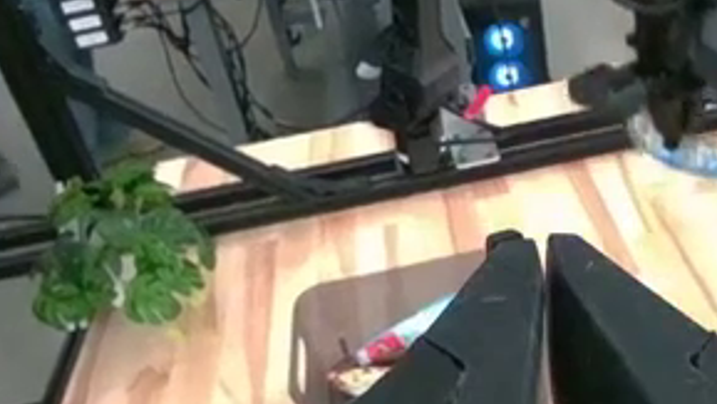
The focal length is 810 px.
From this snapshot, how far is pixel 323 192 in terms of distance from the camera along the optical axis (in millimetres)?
917

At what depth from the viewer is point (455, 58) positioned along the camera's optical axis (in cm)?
85.3

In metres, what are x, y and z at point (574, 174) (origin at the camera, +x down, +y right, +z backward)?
(-0.030, 0.241, -0.875)

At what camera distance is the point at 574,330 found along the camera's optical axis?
8.5 cm

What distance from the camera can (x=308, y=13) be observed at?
306.4cm

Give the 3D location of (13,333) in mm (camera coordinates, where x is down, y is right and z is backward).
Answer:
(343, -900, -2331)

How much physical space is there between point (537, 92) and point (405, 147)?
229 mm

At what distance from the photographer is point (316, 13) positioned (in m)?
2.885

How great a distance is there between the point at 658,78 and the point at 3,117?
10.584 ft

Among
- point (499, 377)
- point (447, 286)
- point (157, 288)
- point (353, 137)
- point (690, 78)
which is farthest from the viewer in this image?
point (353, 137)

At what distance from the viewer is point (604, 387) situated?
7.6 cm

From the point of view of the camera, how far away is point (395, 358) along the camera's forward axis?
2.277ft

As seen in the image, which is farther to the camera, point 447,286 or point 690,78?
point 447,286

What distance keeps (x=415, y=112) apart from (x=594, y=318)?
78.5cm

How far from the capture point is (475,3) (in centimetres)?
221.0

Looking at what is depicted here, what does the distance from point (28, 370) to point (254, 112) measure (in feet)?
2.798

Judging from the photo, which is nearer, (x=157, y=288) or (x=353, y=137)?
(x=157, y=288)

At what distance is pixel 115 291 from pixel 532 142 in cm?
46.9

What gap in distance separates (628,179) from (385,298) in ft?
1.051

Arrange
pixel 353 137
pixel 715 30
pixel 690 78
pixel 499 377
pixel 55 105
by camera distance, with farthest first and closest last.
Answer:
pixel 353 137 > pixel 55 105 > pixel 690 78 > pixel 715 30 > pixel 499 377

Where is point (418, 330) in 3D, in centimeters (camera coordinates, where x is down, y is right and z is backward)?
(10.7, 5.2, -68.5)

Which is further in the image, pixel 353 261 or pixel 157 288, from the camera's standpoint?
pixel 353 261

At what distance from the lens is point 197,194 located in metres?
0.984
